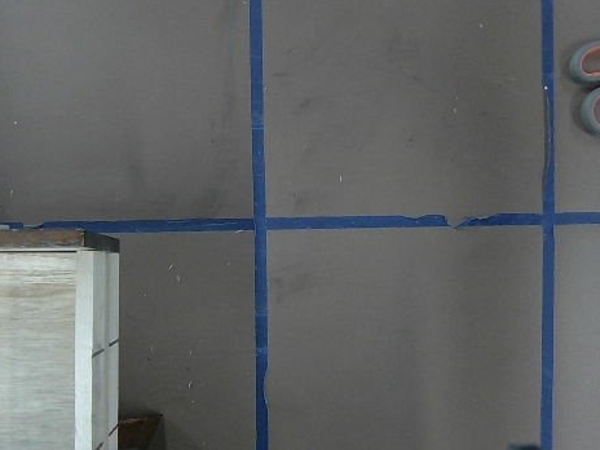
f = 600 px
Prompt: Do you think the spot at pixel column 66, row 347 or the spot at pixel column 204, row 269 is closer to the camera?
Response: The spot at pixel column 66, row 347 is nearer.

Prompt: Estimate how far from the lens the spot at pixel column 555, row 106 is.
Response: About 503 mm.

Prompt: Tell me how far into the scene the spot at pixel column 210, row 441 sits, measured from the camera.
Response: I'd estimate 483 mm.

